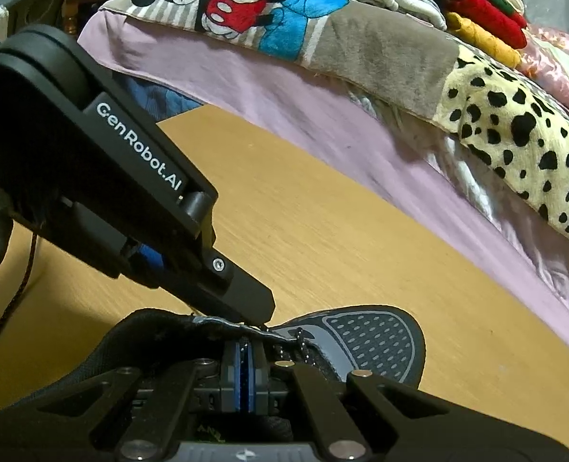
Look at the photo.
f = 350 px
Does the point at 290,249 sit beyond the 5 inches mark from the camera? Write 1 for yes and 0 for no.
1
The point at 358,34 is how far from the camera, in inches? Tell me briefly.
Roughly 16.3 inches.
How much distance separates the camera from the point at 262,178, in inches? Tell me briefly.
Roughly 15.2 inches.
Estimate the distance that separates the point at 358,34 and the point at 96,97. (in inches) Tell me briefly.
They're about 17.0 inches apart.
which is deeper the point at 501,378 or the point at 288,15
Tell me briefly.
I think the point at 288,15.
